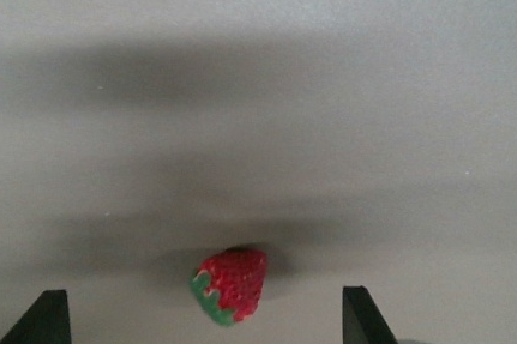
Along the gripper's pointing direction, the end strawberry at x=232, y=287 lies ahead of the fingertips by 1.5 in.
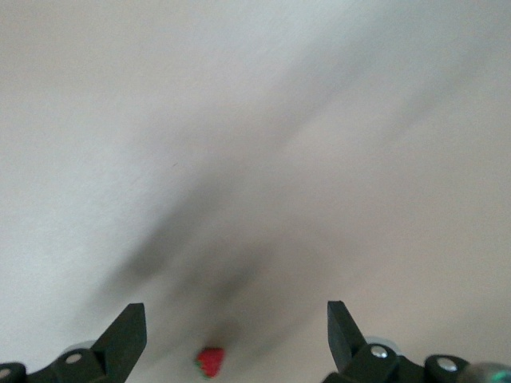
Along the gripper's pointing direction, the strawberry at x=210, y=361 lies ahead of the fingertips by 7.4 in.
